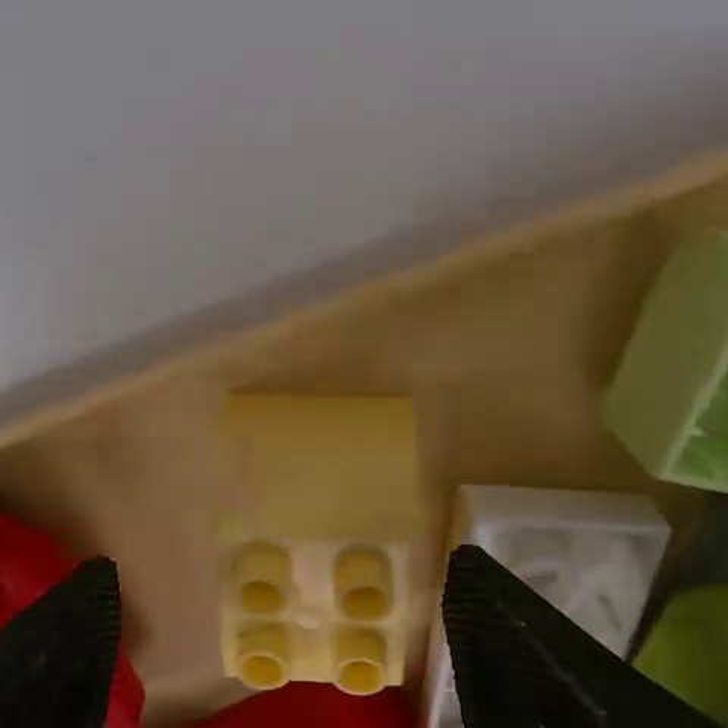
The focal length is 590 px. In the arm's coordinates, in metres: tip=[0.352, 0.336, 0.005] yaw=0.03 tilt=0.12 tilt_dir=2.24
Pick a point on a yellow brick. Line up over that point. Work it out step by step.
Yellow brick: at (320, 472)
Where the gripper would land: (284, 565)
Offset right in the picture ≈ 0.005 m
Offset up in the picture ≈ 0.015 m
Picture right, in the arm's axes = (cos(yaw), sin(yaw)) = (cos(0.03), sin(0.03)) = (1.000, 0.030)
Picture up, in the arm's axes = (-sin(yaw), cos(yaw)) = (-0.030, 1.000)
Move = offset right * picture right + offset up * picture up = 0.005 * (1.000, 0.030) + 0.015 * (-0.030, 1.000) = (0.005, 0.015) m
Goal = tip + move = (0.352, 0.336) + (0.005, 0.015) = (0.357, 0.351) m
Length of the move = sqrt(0.005^2 + 0.015^2) = 0.016 m
Already lined up (within 0.02 m)? 0.016 < 0.02, so yes
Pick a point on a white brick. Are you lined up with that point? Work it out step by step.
White brick: at (563, 563)
Where the gripper would land: (284, 565)
Offset right in the picture ≈ 0.050 m
Offset up in the picture ≈ -0.003 m
Picture right, in the arm's axes = (cos(yaw), sin(yaw)) = (cos(0.03), sin(0.03)) = (1.000, 0.030)
Picture up, in the arm's axes = (-sin(yaw), cos(yaw)) = (-0.030, 1.000)
Move = offset right * picture right + offset up * picture up = 0.050 * (1.000, 0.030) + (-0.003) * (-0.030, 1.000) = (0.050, -0.002) m
Goal = tip + move = (0.352, 0.336) + (0.050, -0.002) = (0.402, 0.334) m
Length of the move = sqrt(0.050^2 + (-0.002)^2) = 0.050 m
Lined up (within 0.02 m)? 0.050 >= 0.02, so no
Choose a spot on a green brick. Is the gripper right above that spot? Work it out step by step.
Green brick: at (692, 357)
Where the gripper would land: (284, 565)
Offset right in the picture ≈ 0.057 m
Offset up in the picture ≈ 0.038 m
Picture right, in the arm's axes = (cos(yaw), sin(yaw)) = (cos(0.03), sin(0.03)) = (1.000, 0.030)
Picture up, in the arm's axes = (-sin(yaw), cos(yaw)) = (-0.030, 1.000)
Move = offset right * picture right + offset up * picture up = 0.057 * (1.000, 0.030) + 0.038 * (-0.030, 1.000) = (0.056, 0.040) m
Goal = tip + move = (0.352, 0.336) + (0.056, 0.040) = (0.408, 0.376) m
Length of the move = sqrt(0.056^2 + 0.040^2) = 0.069 m
Lined up (within 0.02 m)? 0.069 >= 0.02, so no
